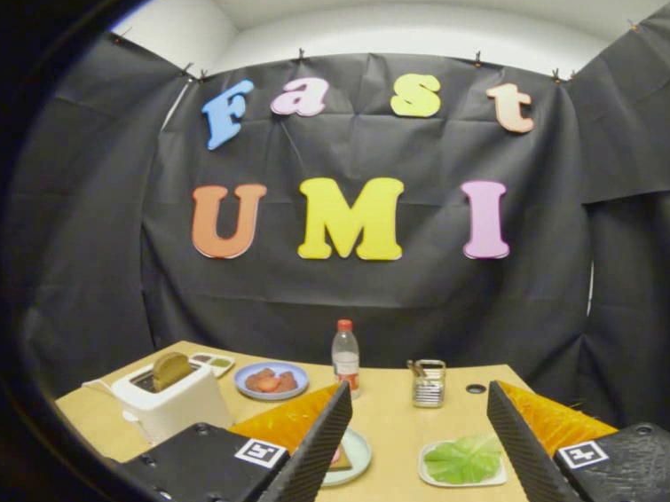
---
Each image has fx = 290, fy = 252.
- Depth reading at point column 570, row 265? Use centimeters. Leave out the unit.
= 74.7
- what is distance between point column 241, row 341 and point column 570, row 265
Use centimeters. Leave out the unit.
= 124.9
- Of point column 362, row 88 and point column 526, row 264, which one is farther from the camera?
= point column 362, row 88
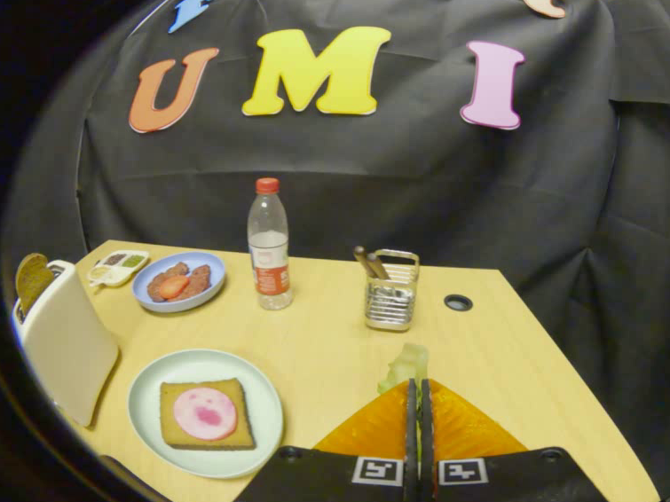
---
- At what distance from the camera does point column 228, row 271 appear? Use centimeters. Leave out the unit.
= 60.8
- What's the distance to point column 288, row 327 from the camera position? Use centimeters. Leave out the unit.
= 43.2
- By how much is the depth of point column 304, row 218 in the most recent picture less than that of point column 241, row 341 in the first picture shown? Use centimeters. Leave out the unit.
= 23.6
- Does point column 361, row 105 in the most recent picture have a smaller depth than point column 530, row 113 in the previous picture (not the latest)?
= yes
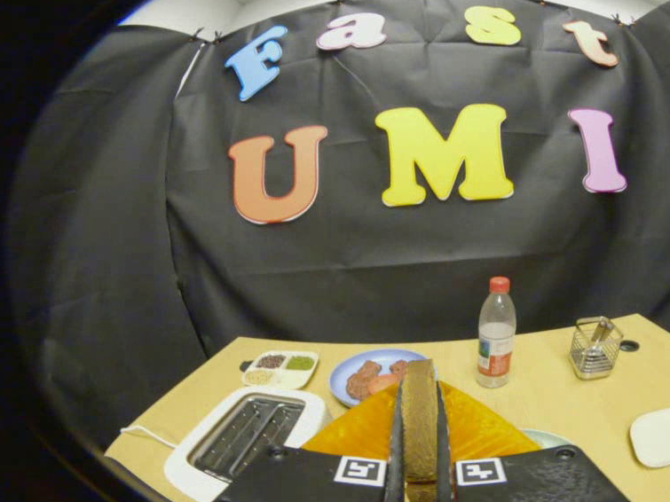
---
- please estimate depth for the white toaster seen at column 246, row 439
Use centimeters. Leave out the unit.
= 19.3
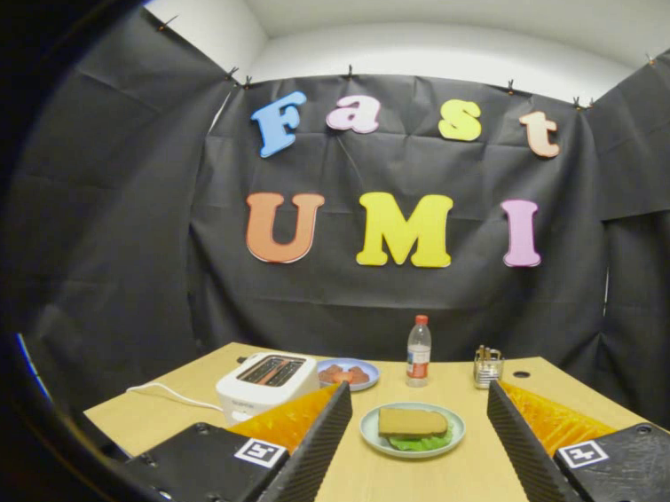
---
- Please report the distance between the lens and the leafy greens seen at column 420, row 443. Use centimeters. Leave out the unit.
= 36.8
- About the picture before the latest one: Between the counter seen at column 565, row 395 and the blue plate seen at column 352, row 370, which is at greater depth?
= blue plate
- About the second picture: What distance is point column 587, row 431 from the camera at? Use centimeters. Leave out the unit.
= 16.4
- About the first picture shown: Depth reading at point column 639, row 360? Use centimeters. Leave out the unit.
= 40.5
